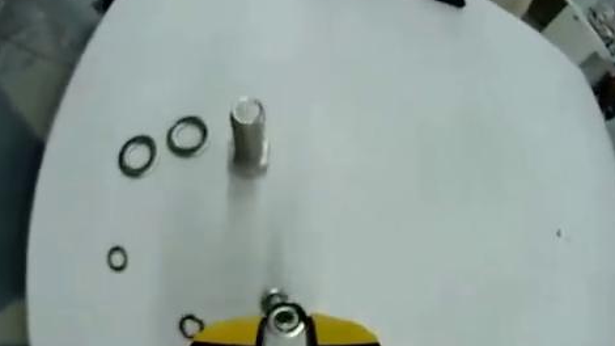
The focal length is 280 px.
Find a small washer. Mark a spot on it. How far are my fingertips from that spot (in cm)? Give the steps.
Where the fingertips would meet: at (284, 321), depth ≈ 12.5 cm
Small washer: at (183, 151), depth ≈ 20.2 cm
Forward = object depth - fingertip depth = 20.2 - 12.5 = 7.7 cm
Right of the fingertips ≈ -7.5 cm
Down from the fingertips ≈ -9.5 cm
Straight-line distance = sqrt(forward^2 + right^2 + down^2) = sqrt(7.7^2 + (-7.5)^2 + (-9.5)^2) = 14.3 cm
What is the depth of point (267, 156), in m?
0.20
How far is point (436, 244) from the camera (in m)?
0.20
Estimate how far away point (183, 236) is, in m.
0.19
